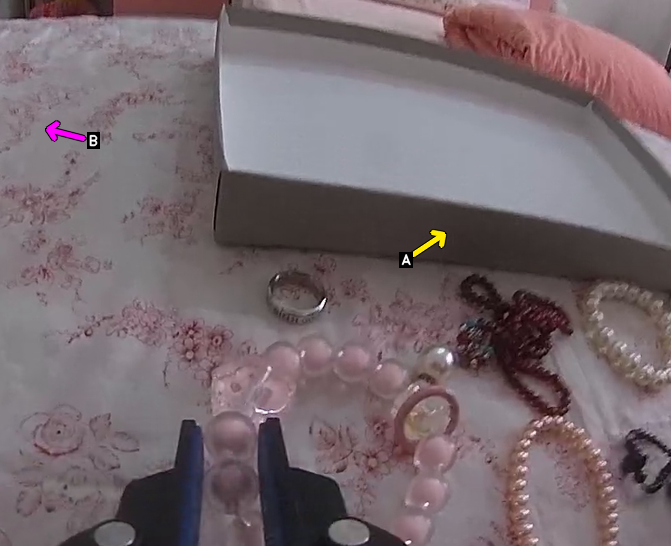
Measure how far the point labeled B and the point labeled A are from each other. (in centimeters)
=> Approximately 19.7 centimeters.
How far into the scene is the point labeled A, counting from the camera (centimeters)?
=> Approximately 20.7 centimeters.
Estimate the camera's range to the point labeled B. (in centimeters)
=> Approximately 22.7 centimeters.
